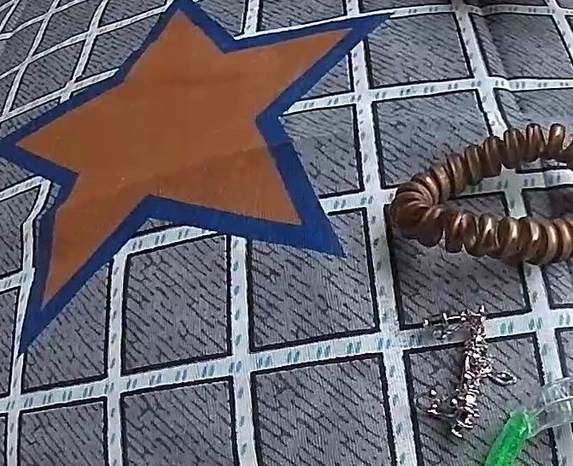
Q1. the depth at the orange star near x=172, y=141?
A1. 7.1 in

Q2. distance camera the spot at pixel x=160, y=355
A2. 5.6 in

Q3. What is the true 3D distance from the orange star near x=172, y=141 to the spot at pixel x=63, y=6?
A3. 6.2 in

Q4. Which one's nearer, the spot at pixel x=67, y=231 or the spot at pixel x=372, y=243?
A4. the spot at pixel x=372, y=243

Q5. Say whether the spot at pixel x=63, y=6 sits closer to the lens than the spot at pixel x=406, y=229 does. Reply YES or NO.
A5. NO

